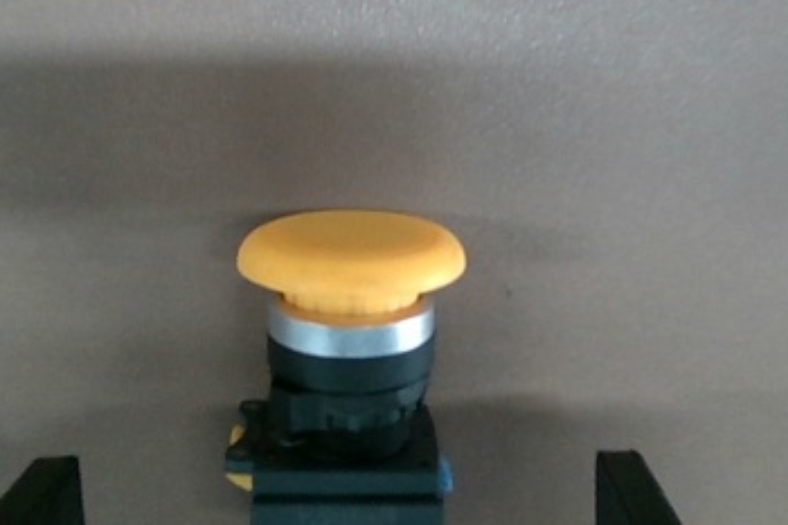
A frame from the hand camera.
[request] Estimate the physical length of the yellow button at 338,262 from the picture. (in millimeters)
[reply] 41 millimeters
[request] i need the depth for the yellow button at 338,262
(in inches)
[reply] 6.0 inches
